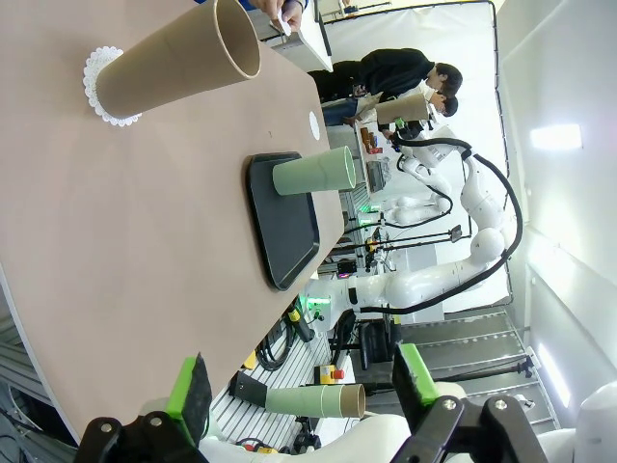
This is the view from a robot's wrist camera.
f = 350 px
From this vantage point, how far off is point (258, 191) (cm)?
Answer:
Depth: 62.8 centimetres.
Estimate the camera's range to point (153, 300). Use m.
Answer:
Estimated at 0.350 metres.
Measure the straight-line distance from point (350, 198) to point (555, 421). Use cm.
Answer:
roughly 351.2 centimetres
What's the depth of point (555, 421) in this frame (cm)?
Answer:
Looks like 289.2 centimetres.
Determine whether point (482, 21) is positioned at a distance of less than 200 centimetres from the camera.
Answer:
no
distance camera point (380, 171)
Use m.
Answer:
2.695 metres.
